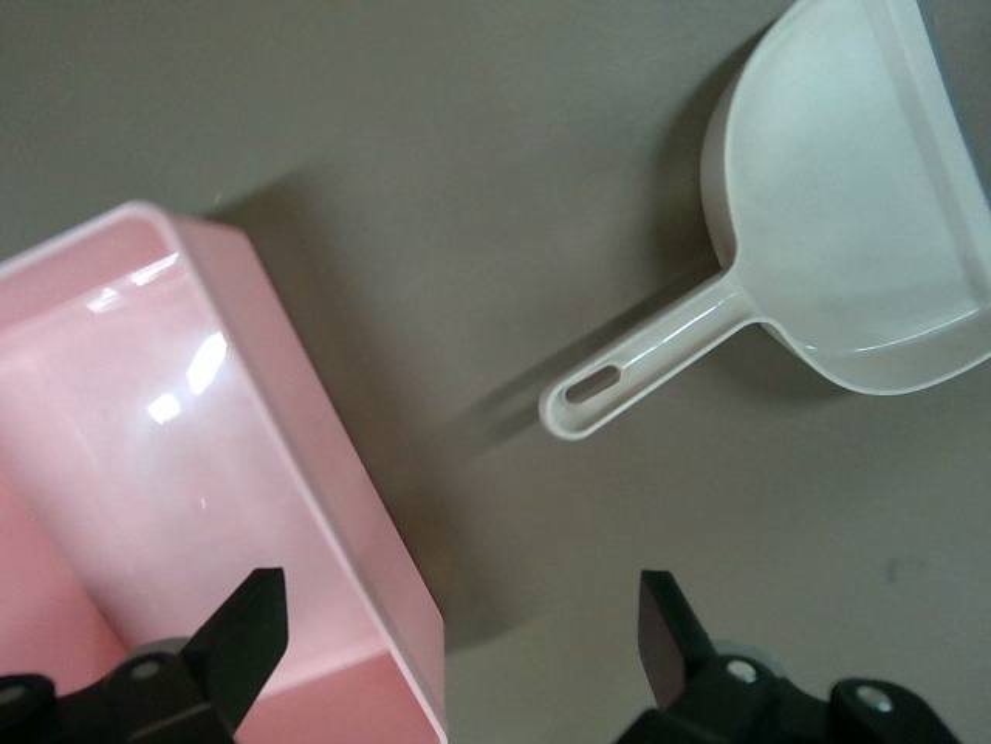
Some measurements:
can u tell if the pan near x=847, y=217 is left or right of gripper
I'd say right.

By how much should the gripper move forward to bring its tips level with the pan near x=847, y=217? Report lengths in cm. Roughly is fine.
20 centimetres from the fingertips.

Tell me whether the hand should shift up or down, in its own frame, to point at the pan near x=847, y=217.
Move up.

